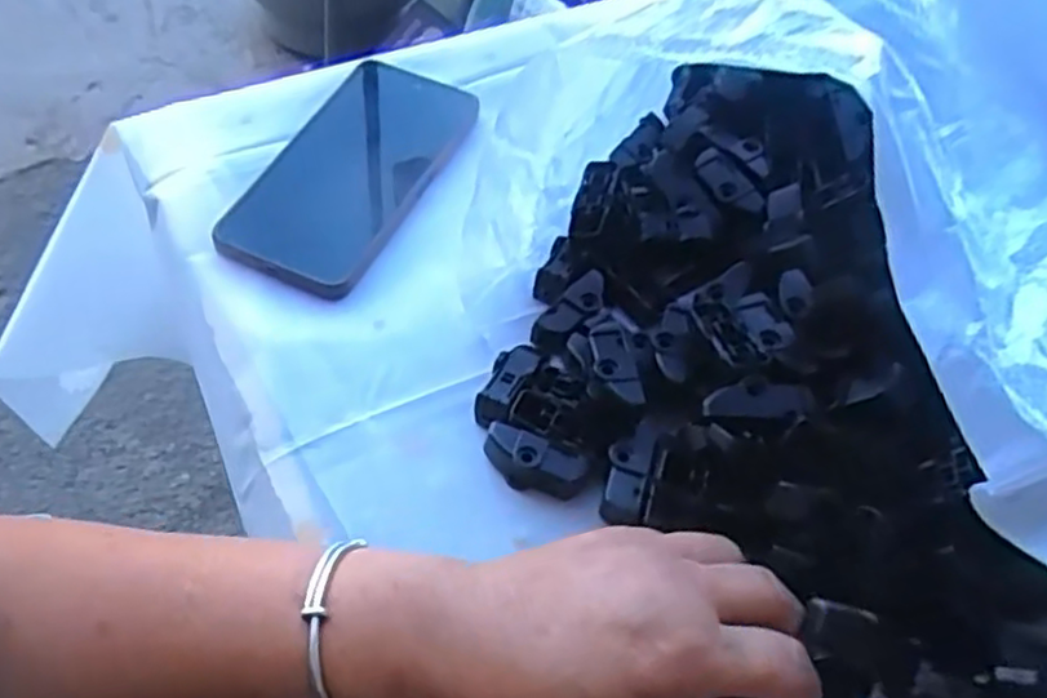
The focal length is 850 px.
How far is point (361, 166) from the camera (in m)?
0.453
